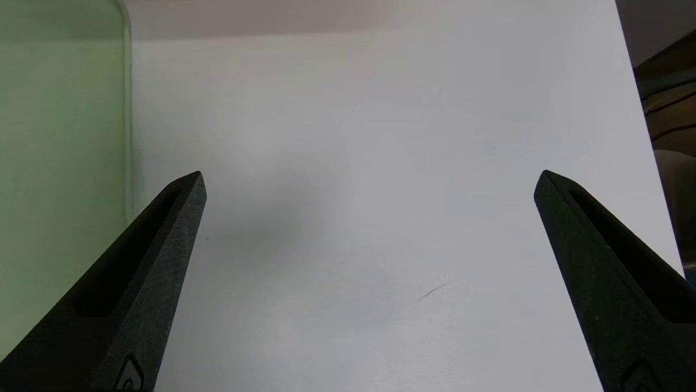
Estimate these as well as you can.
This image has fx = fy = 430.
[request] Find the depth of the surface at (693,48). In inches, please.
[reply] 53.1 in or so.
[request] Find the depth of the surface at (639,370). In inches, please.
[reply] 3.0 in or so.
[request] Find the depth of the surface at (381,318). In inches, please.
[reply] 11.6 in or so.
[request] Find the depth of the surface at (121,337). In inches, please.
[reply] 2.6 in or so.
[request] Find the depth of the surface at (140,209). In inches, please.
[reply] 11.4 in or so.
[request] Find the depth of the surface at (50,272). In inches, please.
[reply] 10.7 in or so.
